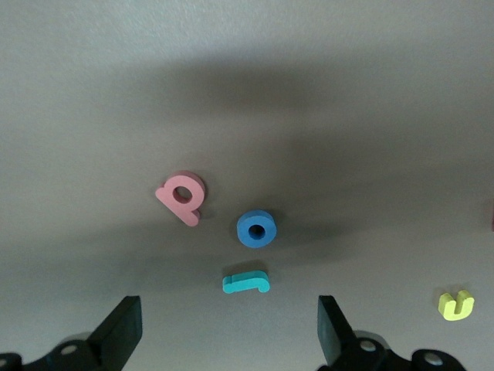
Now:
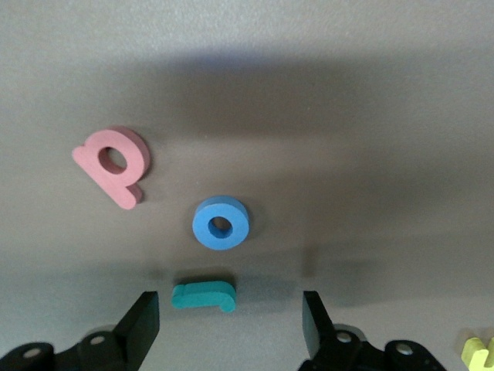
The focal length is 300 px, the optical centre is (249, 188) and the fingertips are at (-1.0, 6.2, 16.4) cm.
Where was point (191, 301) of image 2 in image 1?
[237, 286]
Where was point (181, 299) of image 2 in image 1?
[229, 286]
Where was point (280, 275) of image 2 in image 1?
[300, 261]
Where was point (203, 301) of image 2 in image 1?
[246, 286]
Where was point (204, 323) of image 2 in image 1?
[246, 302]
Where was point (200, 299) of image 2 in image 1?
[243, 284]
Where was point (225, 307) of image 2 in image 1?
[263, 288]
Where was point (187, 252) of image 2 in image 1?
[234, 251]
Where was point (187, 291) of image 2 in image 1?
[233, 280]
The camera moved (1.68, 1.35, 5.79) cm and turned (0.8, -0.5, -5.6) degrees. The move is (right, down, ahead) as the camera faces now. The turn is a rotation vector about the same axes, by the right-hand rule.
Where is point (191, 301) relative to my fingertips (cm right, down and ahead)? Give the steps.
Same point in image 1: (237, 286)
Lens distortion: small
With the camera's turn undone = (237, 286) rotated by (-0.8, 0.5, 5.6) degrees = (230, 289)
Disparity in x = 230 - 191 = 39 px
Pixels from centre = 230 - 249 = -19 px
Depth = (focal length × move right - pixels from centre × move ahead) / disparity = (300 × 1.68 - (-19) × 5.79) / 39 = (504 - (-110.01)) / 39 = 614.01 / 39 = 15.7 cm
Right of the camera = (x - centre x) × depth / focal length = (191 - 249) × 15.7 / 300 = -3.0 cm
Down from the camera = (y - centre y) × depth / focal length = (301 - 188) × 15.7 / 300 = 5.9 cm
Offset = (right, down, depth) - fingertips = (-3.0, 5.9, 15.7) - (-1.0, 6.2, 16.4) = (-2.0, -0.3, -0.7) cm
Between the fingers? maybe
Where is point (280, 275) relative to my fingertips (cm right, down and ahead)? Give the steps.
Same point in image 1: (300, 261)
Lens distortion: small
With the camera's turn undone = (300, 261) rotated by (-0.8, 0.5, 5.6) degrees = (295, 270)
Disparity in x = 295 - 280 = 15 px
Pixels from centre = 295 - 249 = 46 px
Depth = (focal length × move right - pixels from centre × move ahead) / disparity = (300 × 1.68 - 46 × 5.79) / 15 = (504 - 266.34) / 15 = 237.66 / 15 = 15.8 cm
Right of the camera = (x - centre x) × depth / focal length = (280 - 249) × 15.8 / 300 = 1.6 cm
Down from the camera = (y - centre y) × depth / focal length = (275 - 188) × 15.8 / 300 = 4.6 cm
Offset = (right, down, depth) - fingertips = (1.6, 4.6, 15.8) - (-1.0, 6.2, 16.4) = (2.6, -1.6, -0.6) cm
Between the fingers? maybe
